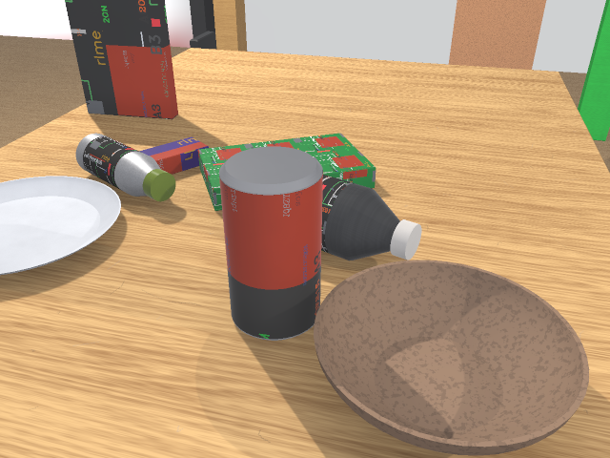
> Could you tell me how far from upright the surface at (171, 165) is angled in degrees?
approximately 0°
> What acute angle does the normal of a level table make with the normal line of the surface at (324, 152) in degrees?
approximately 0°
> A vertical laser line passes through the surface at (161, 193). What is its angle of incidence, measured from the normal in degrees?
approximately 90°
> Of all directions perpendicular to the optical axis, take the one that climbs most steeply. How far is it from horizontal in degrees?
approximately 59°
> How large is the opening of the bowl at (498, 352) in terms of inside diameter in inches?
approximately 6 inches
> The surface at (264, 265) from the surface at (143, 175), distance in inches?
approximately 10 inches
